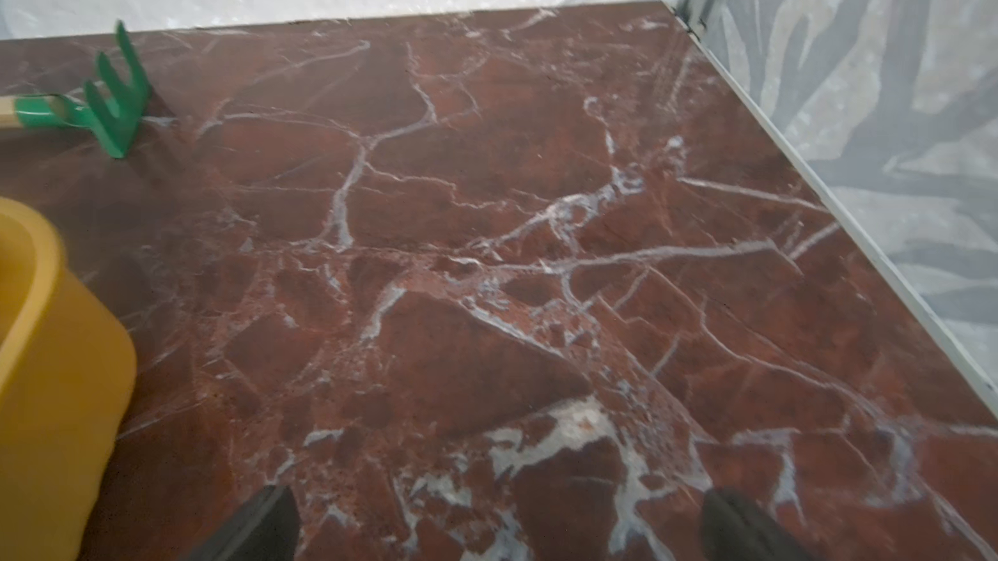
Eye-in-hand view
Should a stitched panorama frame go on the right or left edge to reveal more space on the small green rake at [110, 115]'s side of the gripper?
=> left
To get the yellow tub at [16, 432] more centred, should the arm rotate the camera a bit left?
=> yes
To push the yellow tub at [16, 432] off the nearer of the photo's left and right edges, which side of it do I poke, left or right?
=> right
